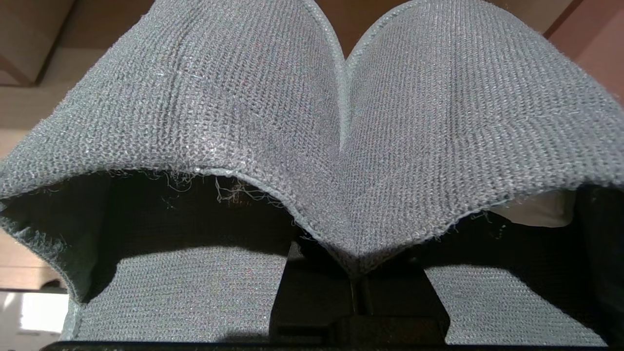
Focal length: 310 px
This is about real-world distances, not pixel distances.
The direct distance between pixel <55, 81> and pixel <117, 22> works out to 232 mm.
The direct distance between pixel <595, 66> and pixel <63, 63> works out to 1190 mm.
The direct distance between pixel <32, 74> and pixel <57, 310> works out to 697 mm.
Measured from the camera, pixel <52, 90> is 795 mm away.
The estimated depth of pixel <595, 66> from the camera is 529 mm.
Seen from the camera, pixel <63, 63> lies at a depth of 827 mm.
